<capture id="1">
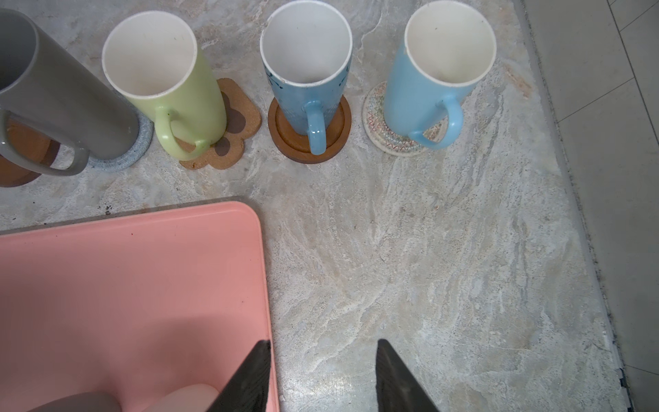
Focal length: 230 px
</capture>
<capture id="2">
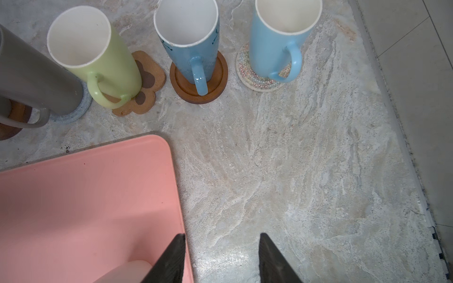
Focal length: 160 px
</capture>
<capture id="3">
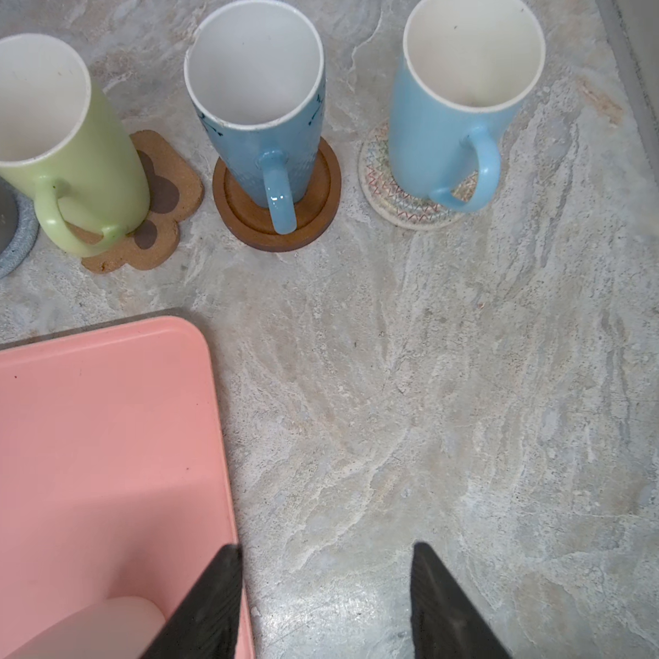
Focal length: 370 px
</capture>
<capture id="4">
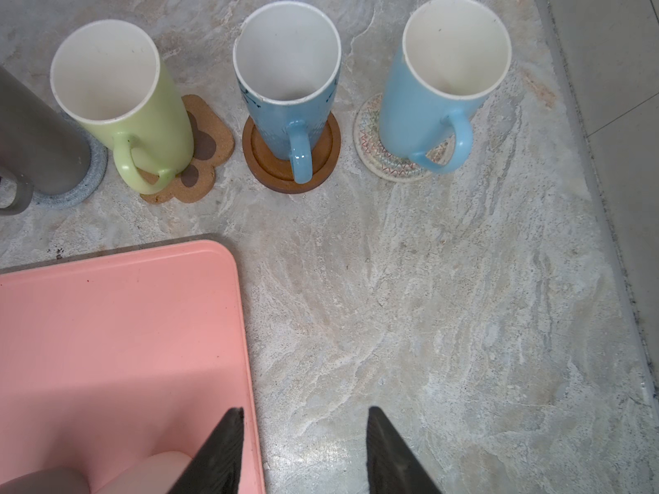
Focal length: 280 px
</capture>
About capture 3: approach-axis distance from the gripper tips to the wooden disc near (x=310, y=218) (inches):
10
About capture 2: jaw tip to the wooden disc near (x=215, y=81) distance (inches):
10
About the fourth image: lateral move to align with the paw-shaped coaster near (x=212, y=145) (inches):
4 left
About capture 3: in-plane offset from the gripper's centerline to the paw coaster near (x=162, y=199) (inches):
5 left / 2 up
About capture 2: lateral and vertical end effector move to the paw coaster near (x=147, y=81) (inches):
5 left / 3 up
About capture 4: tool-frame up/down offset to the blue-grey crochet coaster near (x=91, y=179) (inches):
1 up
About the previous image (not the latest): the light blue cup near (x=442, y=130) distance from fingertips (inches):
9
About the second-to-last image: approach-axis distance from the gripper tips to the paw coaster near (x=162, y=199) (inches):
11
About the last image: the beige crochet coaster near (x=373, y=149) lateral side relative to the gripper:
right
